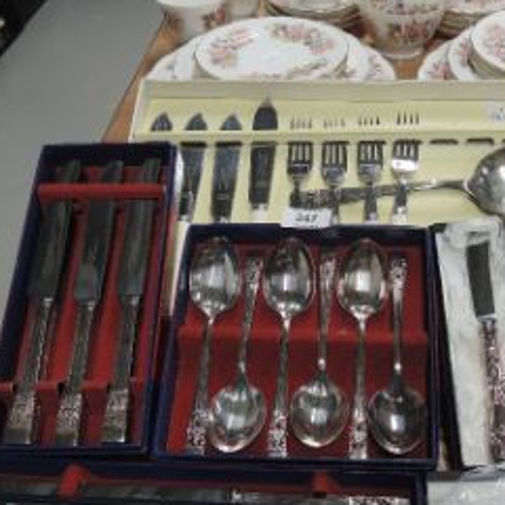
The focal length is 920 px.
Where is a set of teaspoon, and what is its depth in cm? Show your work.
Position in the image: (320, 390)
Edge pixels: (213, 238), (390, 453)
Size in pixels = √((390 - 213)² + (453 - 238)²) = 278 px
Physical size ≈ 18.9 cm
Depth = focal length × physical size / size in pixels = 920 × 18.9 / 278 = 62.5 cm
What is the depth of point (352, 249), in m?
0.69
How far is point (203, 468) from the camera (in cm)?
55.6
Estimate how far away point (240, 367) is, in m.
0.63
